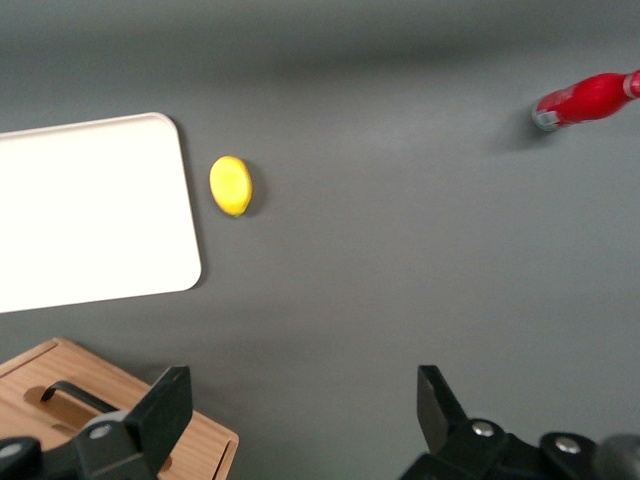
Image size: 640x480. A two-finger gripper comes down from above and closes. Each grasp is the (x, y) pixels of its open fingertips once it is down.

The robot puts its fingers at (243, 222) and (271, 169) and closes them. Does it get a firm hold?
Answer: No

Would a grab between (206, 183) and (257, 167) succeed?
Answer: Yes

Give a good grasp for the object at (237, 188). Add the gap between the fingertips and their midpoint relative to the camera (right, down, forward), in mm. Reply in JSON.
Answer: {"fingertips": [[208, 191], [260, 180]], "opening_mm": 80, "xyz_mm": [-134, -81, 573]}

